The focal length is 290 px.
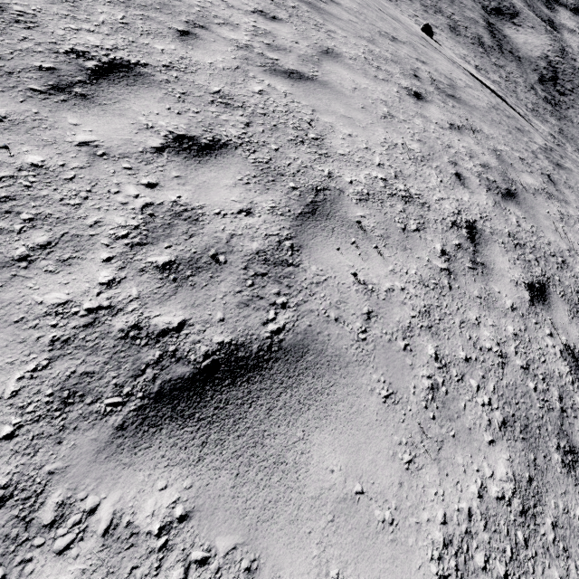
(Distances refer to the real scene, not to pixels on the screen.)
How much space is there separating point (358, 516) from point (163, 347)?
4.35 ft

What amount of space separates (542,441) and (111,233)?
11.3 ft

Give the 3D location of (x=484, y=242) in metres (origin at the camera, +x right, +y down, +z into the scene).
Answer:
(2.40, -0.57, 3.56)

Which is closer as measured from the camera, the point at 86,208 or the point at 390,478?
the point at 390,478

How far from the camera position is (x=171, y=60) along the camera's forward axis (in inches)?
115

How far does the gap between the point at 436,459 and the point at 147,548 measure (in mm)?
1611

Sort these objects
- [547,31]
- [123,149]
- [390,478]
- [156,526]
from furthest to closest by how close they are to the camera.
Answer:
[547,31] > [123,149] > [390,478] > [156,526]

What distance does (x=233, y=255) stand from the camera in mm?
2020

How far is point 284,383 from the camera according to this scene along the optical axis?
5.52ft

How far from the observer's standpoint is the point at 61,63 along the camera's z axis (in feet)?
7.68

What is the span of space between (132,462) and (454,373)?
2.19 meters

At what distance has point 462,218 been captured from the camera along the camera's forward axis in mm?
3660

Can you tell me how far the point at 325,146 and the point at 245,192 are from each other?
4.50 feet

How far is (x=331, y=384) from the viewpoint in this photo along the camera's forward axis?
178cm

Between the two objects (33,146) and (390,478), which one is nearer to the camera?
(390,478)

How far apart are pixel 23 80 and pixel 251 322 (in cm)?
245

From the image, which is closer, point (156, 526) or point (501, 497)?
point (156, 526)

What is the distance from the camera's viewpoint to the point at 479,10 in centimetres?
5653

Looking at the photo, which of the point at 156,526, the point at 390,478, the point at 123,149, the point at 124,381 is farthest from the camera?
the point at 123,149

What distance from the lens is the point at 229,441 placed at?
1432mm

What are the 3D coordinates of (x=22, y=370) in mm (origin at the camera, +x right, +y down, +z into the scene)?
(-1192, 361, 1291)

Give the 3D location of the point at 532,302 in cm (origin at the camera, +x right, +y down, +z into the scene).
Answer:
(277, 15, 330)

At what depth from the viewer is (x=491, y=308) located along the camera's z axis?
2.90 meters
